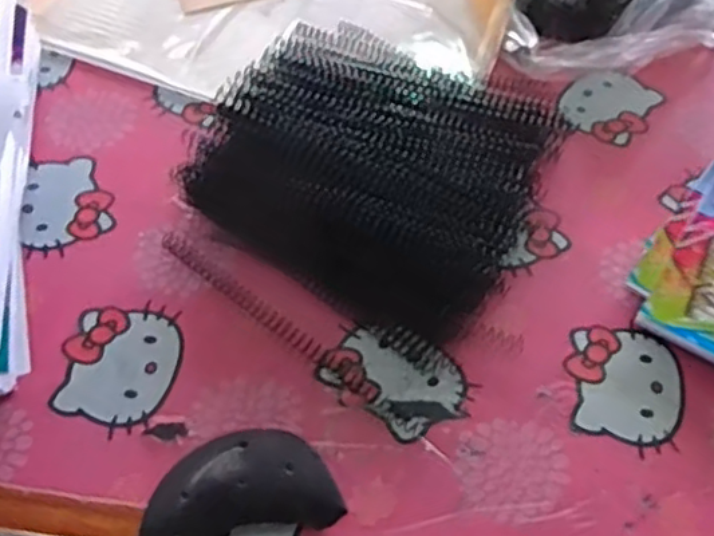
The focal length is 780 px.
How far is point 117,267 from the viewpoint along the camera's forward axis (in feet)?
1.743

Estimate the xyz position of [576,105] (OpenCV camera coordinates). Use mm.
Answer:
(178, -131, 623)

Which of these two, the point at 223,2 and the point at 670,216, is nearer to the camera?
the point at 670,216

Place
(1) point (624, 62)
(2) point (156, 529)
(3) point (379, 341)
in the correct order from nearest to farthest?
(2) point (156, 529) → (3) point (379, 341) → (1) point (624, 62)

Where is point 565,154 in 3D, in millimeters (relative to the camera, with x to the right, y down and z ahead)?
(161, -87, 595)

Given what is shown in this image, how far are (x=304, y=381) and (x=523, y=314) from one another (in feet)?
0.499

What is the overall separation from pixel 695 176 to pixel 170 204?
39.0cm

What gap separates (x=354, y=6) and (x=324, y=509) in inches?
17.60

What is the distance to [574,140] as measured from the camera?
23.72 inches

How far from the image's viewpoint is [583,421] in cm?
47.3

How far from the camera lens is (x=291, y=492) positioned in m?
0.424

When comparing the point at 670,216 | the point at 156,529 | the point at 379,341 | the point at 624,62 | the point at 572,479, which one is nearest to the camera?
the point at 156,529

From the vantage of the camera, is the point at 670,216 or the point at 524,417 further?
the point at 670,216

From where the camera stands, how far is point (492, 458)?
461 millimetres

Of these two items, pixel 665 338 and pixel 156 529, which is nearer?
pixel 156 529

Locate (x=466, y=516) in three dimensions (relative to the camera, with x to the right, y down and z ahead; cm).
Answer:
(6.4, 14.4, 44.3)

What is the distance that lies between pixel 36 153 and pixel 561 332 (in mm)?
399

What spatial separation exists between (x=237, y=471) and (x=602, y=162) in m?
0.358

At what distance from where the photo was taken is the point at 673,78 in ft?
2.110

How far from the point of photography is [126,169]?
0.577 metres

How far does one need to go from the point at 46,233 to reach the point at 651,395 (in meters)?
0.420

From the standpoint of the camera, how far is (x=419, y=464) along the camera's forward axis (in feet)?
1.506

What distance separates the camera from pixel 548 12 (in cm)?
67.7
